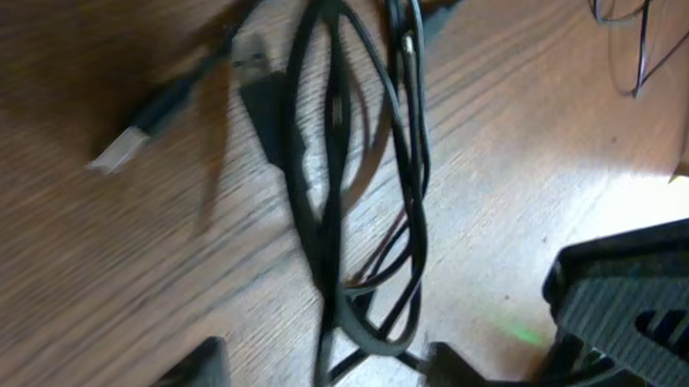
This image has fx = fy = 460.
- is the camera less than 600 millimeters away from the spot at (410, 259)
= Yes
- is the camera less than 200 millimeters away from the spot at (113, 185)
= Yes
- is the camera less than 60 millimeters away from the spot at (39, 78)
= No
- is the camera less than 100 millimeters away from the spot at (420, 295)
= No
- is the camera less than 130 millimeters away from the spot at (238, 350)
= No
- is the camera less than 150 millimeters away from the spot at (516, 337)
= No
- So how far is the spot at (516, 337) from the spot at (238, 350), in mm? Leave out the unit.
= 278
